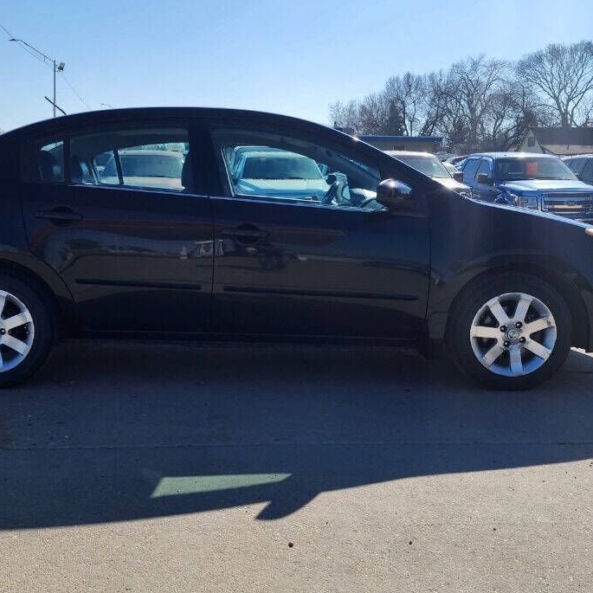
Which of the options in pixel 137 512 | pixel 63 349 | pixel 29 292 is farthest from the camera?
pixel 63 349

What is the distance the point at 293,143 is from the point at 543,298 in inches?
73.9

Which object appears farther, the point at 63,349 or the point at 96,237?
the point at 63,349

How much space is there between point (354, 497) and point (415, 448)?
2.43ft

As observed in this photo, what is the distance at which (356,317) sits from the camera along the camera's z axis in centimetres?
524

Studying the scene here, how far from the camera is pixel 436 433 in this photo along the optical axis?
181 inches

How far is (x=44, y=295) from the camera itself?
5.11 metres

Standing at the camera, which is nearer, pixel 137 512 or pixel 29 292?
pixel 137 512

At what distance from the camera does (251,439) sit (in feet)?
14.3

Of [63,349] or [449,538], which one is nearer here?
[449,538]

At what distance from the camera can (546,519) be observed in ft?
11.7

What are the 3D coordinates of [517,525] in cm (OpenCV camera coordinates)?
(91, 94, 349)

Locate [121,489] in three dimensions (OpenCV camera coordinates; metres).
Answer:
(-0.78, 0.86, 3.67)

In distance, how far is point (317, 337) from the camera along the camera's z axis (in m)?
5.28

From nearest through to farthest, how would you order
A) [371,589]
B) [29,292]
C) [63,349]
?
1. [371,589]
2. [29,292]
3. [63,349]

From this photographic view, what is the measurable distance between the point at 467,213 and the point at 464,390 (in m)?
1.15

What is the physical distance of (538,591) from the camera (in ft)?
9.69

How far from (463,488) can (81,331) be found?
2.61m

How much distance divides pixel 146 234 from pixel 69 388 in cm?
111

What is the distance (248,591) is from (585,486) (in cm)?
185

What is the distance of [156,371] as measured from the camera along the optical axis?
18.7 feet

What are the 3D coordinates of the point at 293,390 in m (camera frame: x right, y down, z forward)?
(-0.02, 0.61, 5.33)

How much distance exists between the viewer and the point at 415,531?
3395 mm
